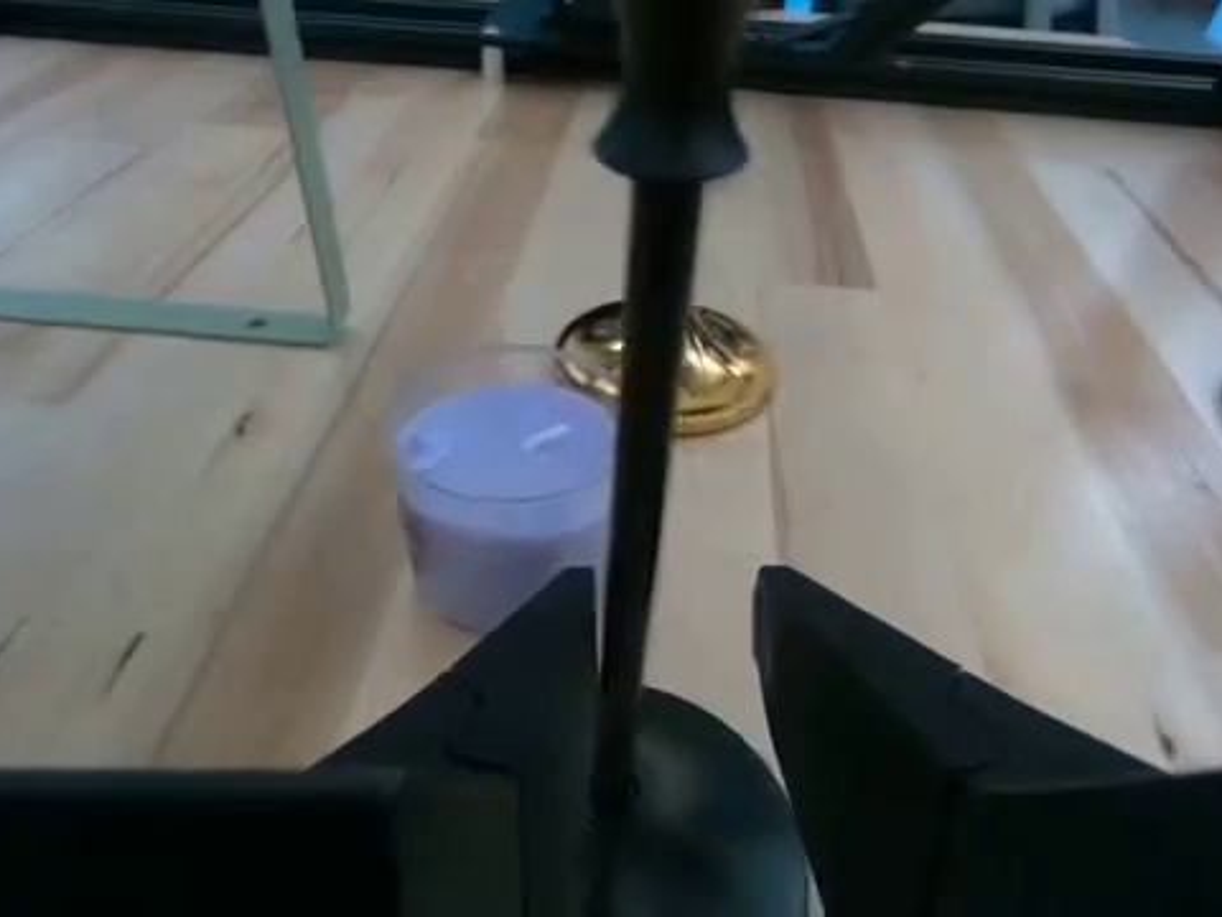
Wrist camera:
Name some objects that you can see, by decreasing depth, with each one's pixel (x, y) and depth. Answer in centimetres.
- gold metal base: [726, 373], 25.2 cm
- purple candle: [505, 487], 17.1 cm
- black round base: [709, 829], 13.9 cm
- black metal stand: [691, 821], 13.9 cm

